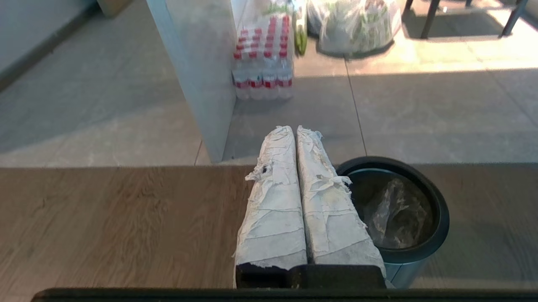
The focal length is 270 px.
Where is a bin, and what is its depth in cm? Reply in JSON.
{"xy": [439, 226], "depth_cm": 42.9}
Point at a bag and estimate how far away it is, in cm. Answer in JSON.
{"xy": [393, 218], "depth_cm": 52.8}
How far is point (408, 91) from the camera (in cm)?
118.9
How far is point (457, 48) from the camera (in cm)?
140.5
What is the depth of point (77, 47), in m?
1.78
